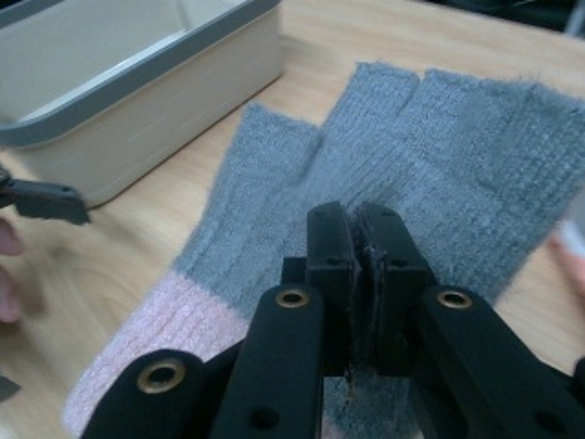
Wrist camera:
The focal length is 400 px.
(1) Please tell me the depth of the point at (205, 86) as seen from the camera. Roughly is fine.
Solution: 33 centimeters
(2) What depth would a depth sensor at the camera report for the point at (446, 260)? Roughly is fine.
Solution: 10 centimeters
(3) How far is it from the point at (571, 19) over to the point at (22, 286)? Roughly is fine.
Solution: 170 centimeters
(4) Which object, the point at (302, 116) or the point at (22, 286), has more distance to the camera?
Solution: The point at (302, 116)
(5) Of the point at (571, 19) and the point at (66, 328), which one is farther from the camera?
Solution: The point at (571, 19)
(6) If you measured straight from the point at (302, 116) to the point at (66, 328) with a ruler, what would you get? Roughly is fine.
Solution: 25 centimeters
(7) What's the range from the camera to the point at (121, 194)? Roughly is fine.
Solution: 33 centimeters
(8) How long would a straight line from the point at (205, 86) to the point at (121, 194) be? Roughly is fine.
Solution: 11 centimeters
